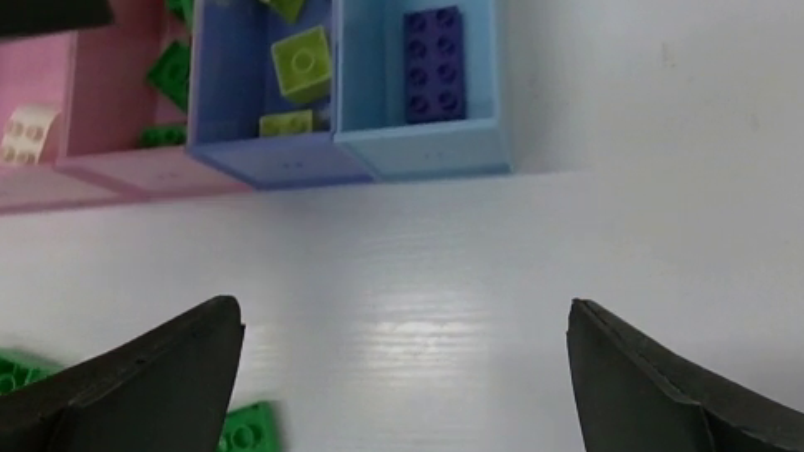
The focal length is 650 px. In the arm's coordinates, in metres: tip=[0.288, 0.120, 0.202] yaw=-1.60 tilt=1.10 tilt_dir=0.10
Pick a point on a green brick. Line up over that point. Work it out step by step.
Green brick: pixel (299, 57)
Going straight down, the gripper lands at: (515, 348)
Gap right in the picture ≈ -0.110 m
Gap up in the picture ≈ 0.158 m
Picture right, in the arm's axes = (cos(yaw), sin(yaw)) = (cos(-1.60), sin(-1.60)) = (-0.029, -1.000)
Picture up, in the arm's axes = (-sin(yaw), cos(yaw)) = (1.000, -0.029)
Move = gap right × picture right + gap up × picture up = -0.110 × (-0.029, -1.000) + 0.158 × (1.000, -0.029) = (0.161, 0.105) m
Goal = tip + move = (0.288, 0.120) + (0.161, 0.105) = (0.449, 0.225) m
Length of the move = √(0.161² + 0.105²) = 0.192 m
Lined up before moving (within 0.02 m)? 0.192 ≥ 0.02, so no
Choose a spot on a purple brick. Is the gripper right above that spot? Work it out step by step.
Purple brick: pixel (436, 87)
Going straight down, the gripper lands at: (515, 348)
Gap right in the picture ≈ -0.036 m
Gap up in the picture ≈ 0.137 m
Picture right, in the arm's axes = (cos(yaw), sin(yaw)) = (cos(-1.60), sin(-1.60)) = (-0.029, -1.000)
Picture up, in the arm's axes = (-sin(yaw), cos(yaw)) = (1.000, -0.029)
Move = gap right × picture right + gap up × picture up = -0.036 × (-0.029, -1.000) + 0.137 × (1.000, -0.029) = (0.138, 0.032) m
Goal = tip + move = (0.288, 0.120) + (0.138, 0.032) = (0.426, 0.152) m
Length of the move = √(0.138² + 0.032²) = 0.142 m
Lined up (within 0.02 m)? 0.142 ≥ 0.02, so no
